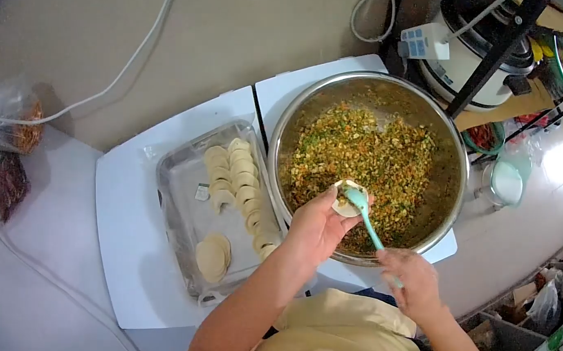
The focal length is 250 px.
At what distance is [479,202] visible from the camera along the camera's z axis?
3.774 ft

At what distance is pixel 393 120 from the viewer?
1.612 feet

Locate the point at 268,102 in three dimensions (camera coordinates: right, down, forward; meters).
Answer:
(-0.034, -0.176, 0.591)

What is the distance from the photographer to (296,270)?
11.92 inches

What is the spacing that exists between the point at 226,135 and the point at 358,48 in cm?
41.3

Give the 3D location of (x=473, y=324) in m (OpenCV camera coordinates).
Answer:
(0.902, 0.734, 0.788)

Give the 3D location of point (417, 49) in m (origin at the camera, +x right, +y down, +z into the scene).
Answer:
(0.273, -0.274, 0.423)

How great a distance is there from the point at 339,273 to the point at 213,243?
0.271 metres

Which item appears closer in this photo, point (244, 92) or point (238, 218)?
point (238, 218)

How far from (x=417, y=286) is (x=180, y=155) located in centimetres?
54.0

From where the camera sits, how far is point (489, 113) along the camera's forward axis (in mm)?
482

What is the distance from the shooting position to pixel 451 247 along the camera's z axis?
1.386 feet

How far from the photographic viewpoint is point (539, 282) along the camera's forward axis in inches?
30.94

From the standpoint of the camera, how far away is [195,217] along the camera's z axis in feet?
1.809

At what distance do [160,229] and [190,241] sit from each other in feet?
0.247

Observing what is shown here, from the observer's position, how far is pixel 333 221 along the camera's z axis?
35.2 centimetres

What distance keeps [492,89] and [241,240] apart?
61.9 centimetres

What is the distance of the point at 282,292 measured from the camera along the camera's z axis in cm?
30.3

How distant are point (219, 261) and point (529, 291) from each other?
1564 millimetres
